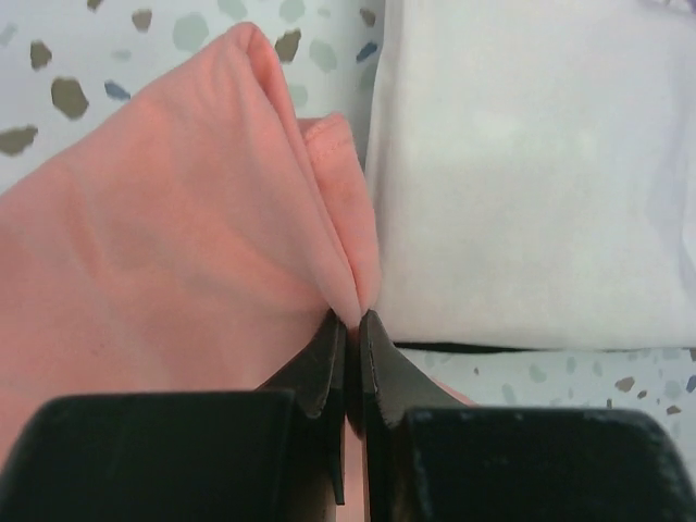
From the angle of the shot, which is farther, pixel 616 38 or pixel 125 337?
pixel 616 38

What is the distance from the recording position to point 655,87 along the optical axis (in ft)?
0.79

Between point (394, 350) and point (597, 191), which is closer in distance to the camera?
point (394, 350)

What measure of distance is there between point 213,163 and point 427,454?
14.5cm

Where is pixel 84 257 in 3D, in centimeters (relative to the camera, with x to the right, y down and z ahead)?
(-10.9, -0.4, 17.0)

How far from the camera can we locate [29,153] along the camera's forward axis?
0.20 meters

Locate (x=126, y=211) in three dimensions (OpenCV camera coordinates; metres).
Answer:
(-0.089, -0.022, 0.164)

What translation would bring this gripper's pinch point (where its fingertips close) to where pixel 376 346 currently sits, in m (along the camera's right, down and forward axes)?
(0.006, 0.001, -0.044)

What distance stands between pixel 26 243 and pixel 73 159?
0.130ft

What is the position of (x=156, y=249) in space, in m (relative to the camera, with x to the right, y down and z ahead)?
(-0.077, -0.007, 0.164)

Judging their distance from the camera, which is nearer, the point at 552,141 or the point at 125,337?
the point at 125,337

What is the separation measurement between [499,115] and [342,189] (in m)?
0.12

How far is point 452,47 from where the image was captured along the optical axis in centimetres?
19.9

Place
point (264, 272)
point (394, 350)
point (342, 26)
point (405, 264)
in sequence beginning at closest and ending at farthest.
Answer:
point (394, 350) < point (264, 272) < point (405, 264) < point (342, 26)

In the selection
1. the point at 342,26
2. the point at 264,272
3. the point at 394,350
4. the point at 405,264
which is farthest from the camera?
the point at 342,26

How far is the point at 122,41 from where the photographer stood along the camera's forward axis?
20.6 cm

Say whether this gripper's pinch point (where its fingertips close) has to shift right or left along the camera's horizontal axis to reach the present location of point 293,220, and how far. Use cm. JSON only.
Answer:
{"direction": "left", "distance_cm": 1.9}

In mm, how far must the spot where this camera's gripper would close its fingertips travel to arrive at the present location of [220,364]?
61

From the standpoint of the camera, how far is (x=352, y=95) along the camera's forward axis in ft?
0.81

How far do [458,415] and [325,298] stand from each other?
108mm

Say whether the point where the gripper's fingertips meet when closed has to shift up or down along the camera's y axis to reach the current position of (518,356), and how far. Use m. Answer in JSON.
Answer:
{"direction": "down", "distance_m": 0.045}

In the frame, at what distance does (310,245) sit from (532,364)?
234mm

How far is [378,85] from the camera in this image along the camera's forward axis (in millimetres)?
216

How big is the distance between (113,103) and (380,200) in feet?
0.45

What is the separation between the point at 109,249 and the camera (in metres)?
0.17

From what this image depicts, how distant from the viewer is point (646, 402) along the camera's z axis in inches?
13.91

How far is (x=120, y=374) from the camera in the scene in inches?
7.00
